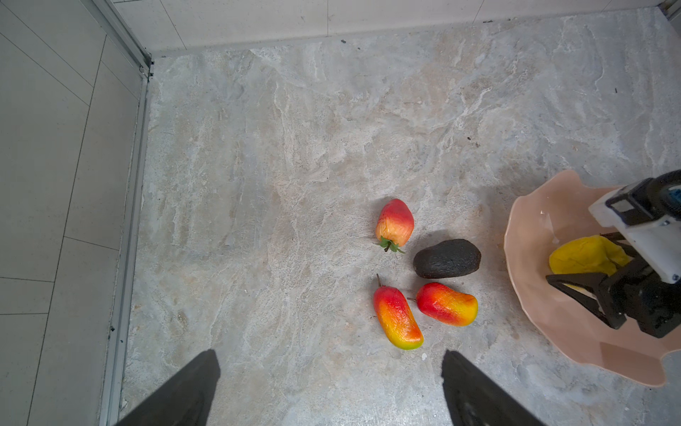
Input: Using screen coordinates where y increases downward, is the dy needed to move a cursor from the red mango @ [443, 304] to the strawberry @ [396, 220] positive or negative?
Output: Negative.
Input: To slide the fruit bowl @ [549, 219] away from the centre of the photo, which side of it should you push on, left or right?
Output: Left.
